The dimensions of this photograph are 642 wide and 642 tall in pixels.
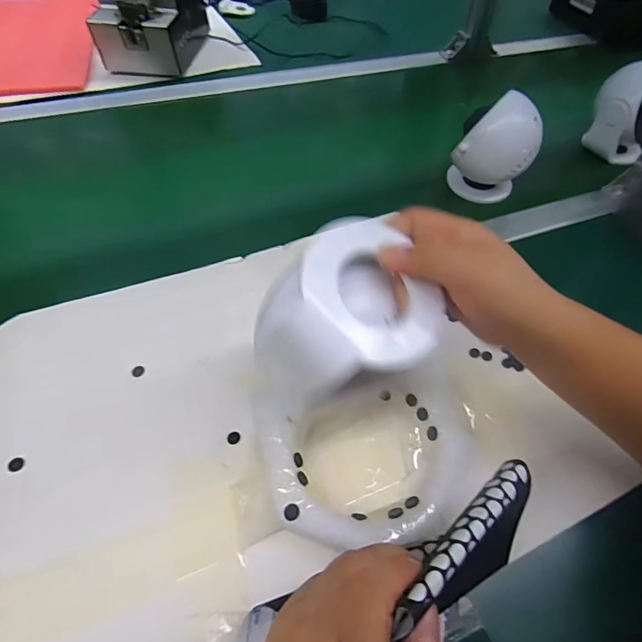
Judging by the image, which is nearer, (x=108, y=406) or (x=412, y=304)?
(x=412, y=304)

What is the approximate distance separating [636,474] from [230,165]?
124.7 cm

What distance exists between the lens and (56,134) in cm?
105.3

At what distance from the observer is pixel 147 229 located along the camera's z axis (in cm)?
126.5

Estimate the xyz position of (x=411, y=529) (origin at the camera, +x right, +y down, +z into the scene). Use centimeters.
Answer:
(6.1, 13.5, 28.4)

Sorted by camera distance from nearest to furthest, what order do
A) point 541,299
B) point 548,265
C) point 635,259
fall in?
point 541,299
point 635,259
point 548,265

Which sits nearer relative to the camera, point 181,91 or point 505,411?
point 505,411

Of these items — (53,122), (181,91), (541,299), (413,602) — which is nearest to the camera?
(413,602)

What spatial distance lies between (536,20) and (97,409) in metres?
1.246

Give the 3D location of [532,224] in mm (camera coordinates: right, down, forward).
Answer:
(317, -146, 595)

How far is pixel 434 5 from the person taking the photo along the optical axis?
0.757m

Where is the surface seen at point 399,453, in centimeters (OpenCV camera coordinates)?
(6.4, 10.5, 34.3)

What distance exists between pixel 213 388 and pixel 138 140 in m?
1.020

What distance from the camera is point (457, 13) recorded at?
72.7cm

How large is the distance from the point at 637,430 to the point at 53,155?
127.5 centimetres

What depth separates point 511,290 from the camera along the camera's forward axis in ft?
0.721

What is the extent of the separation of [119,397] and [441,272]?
29.1 centimetres

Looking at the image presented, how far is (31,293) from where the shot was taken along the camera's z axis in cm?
116.8

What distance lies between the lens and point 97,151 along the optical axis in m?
1.118

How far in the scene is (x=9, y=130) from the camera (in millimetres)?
991

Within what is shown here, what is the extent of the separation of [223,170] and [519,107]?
39.74 inches

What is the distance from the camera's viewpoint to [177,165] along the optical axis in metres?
1.223

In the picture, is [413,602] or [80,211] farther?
[80,211]
